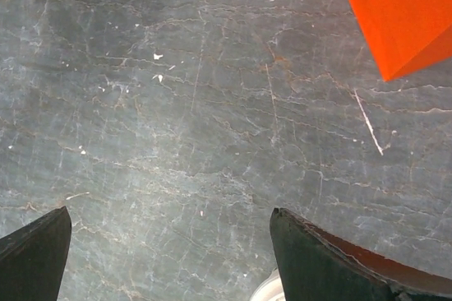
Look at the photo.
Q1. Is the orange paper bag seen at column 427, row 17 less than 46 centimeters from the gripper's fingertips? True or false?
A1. true

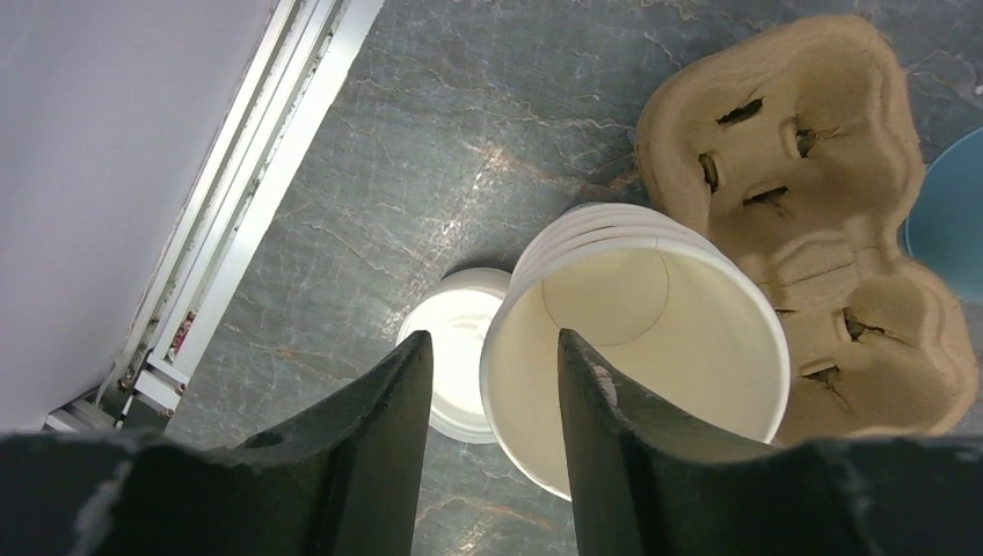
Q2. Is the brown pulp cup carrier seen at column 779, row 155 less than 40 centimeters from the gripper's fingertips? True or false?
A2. true

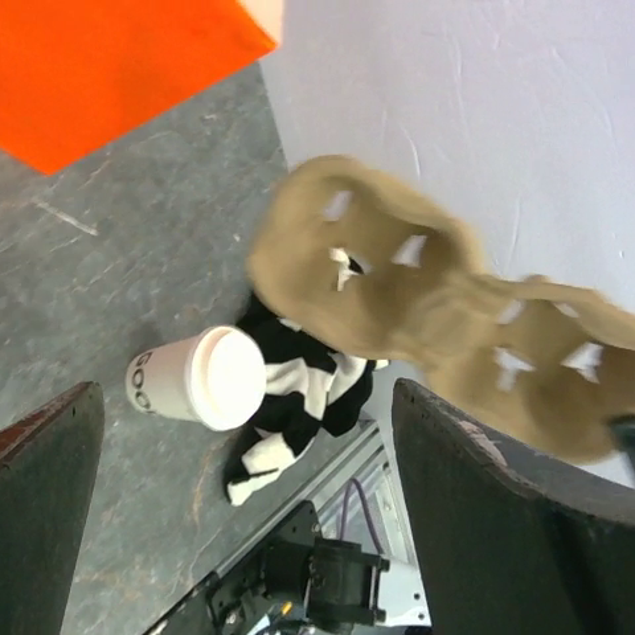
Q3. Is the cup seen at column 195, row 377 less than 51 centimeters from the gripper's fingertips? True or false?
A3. true

